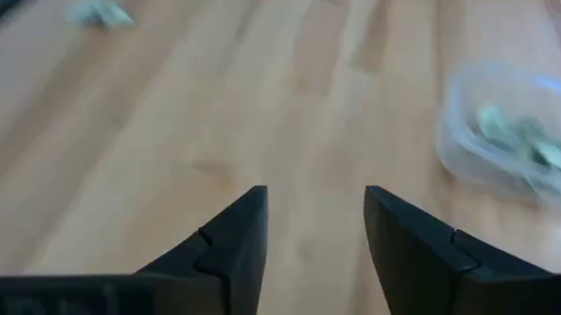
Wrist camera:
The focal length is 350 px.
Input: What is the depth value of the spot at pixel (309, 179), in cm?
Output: ~24.8 centimeters.
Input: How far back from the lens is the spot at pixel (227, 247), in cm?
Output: ~6.8 centimeters.
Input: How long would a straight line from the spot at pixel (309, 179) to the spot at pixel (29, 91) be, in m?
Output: ~0.212 meters.
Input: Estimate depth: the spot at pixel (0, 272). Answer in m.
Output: ~0.194 meters.
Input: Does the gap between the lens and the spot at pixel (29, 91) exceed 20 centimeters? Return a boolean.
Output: True
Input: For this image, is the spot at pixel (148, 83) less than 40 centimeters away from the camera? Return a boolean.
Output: True
